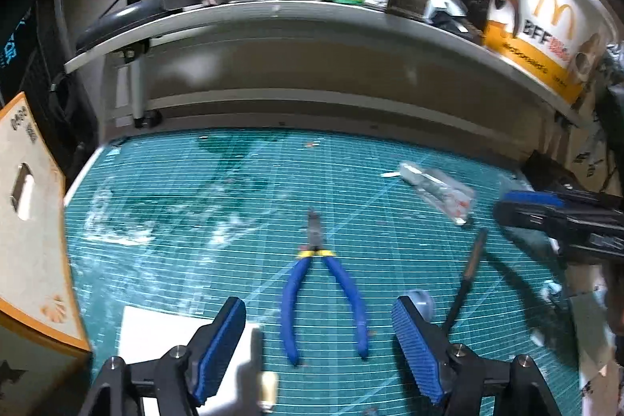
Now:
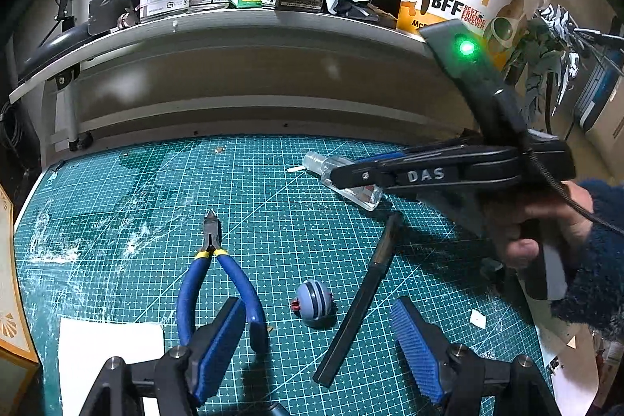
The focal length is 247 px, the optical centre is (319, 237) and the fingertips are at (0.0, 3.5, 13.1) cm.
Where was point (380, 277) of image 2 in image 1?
[466, 290]
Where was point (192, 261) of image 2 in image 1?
[294, 259]
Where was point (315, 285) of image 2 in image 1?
[425, 293]
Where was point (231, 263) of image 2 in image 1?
[338, 265]
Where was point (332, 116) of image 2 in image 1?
[419, 124]
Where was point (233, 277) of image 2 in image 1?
[341, 280]
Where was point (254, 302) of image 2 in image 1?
[361, 307]
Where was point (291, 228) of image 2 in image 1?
[388, 234]
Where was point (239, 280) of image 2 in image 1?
[347, 283]
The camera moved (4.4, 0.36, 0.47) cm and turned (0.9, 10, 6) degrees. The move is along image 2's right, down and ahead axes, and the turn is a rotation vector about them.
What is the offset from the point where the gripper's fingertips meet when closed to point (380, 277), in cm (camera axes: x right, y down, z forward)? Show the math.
In image 1: (466, 290)
Lens distortion: too large to triangulate
Depth ~ 17.2 cm
Right of the camera = (x - centre x) * depth / focal length = (380 - 319) * 17.2 / 247 = 4.2 cm
Down from the camera = (y - centre y) * depth / focal length = (277 - 237) * 17.2 / 247 = 2.8 cm
Offset = (right, down, depth) - fingertips = (4.2, 2.8, 17.2) - (0.0, 3.5, 13.1) = (4.2, -0.7, 4.1) cm
Would the fingertips close on that exact spot? no
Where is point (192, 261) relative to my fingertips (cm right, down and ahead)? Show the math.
In image 1: (294, 259)
Lens distortion: too large to triangulate
Depth ~ 14.7 cm
Right of the camera ~ -8.4 cm
Down from the camera ~ 1.6 cm
Offset = (right, down, depth) - fingertips = (-8.4, 1.6, 14.7) - (0.0, 3.5, 13.1) = (-8.4, -1.9, 1.6) cm
Would the fingertips close on that exact spot? no
